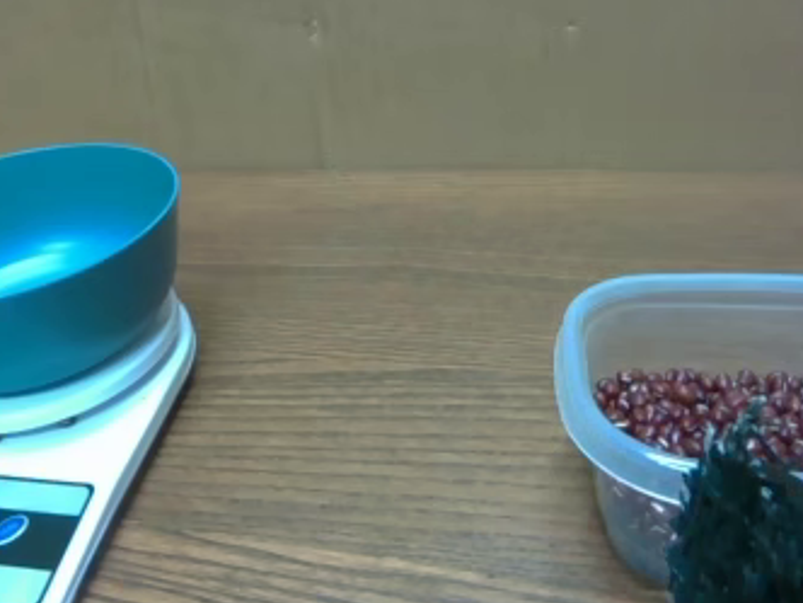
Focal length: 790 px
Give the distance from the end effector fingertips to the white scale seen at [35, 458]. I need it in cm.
Approximately 28.4 cm.
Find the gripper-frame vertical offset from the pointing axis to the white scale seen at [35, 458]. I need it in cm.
The gripper should go 17.5 cm down.
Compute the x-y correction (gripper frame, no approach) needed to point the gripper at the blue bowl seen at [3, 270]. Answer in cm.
Move 17.8 cm to the left and 15.5 cm down.
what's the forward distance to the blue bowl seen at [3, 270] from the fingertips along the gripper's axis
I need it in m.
Around 0.317 m forward.
